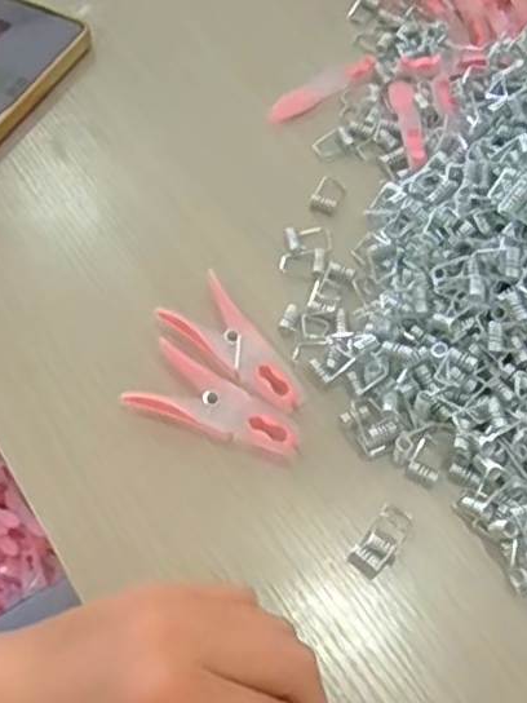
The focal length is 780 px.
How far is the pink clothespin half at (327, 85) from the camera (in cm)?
46.4
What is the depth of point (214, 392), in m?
0.342
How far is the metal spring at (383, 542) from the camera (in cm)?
32.8
